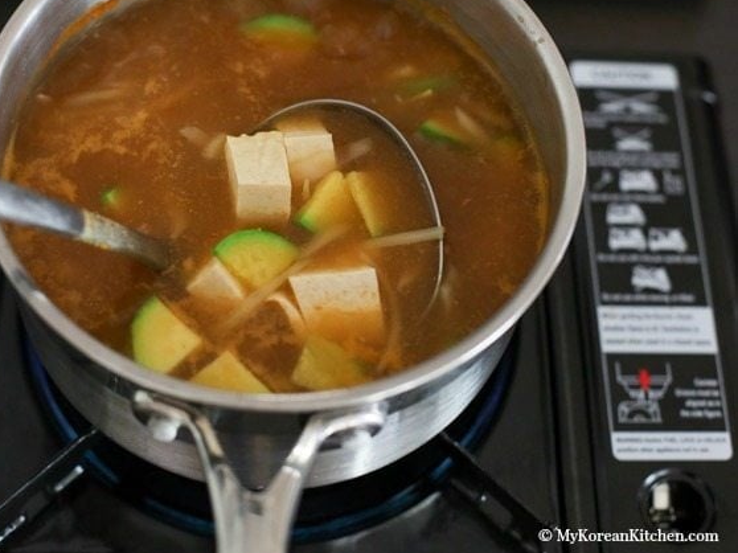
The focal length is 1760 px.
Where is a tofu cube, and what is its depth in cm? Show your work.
Position in the image: (341, 303)
Edges: (290, 283), (382, 319)
Size in pixels = √((382 − 290)² + (319 − 283)²) = 99 px
Real size ≈ 3.0 cm
Depth = focal length × real size ÷ size in pixels = 1760 × 3.0 ÷ 99 = 53.3 cm
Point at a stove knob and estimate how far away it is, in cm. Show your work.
Position in the image: (676, 502)
Edges: (639, 491), (713, 513)
Size in pixels = √((713 − 639)² + (513 − 491)²) = 77 px
Real size ≈ 2.4 cm
Depth = focal length × real size ÷ size in pixels = 1760 × 2.4 ÷ 77 = 54.9 cm
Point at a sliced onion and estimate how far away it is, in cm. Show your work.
Position in the image: (408, 237)
Edges: (365, 245), (445, 232)
Size in pixels = √((445 − 365)² + (245 − 232)²) = 81 px
Real size ≈ 2.6 cm
Depth = focal length × real size ÷ size in pixels = 1760 × 2.6 ÷ 81 = 56.5 cm
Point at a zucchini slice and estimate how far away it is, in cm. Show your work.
Position in the image: (255, 255)
Edges: (213, 253), (298, 255)
Size in pixels = √((298 − 213)² + (255 − 253)²) = 85 px
Real size ≈ 2.6 cm
Depth = focal length × real size ÷ size in pixels = 1760 × 2.6 ÷ 85 = 53.8 cm
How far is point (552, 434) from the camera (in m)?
0.553
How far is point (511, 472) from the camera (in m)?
0.545
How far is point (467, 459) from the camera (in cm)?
54.2
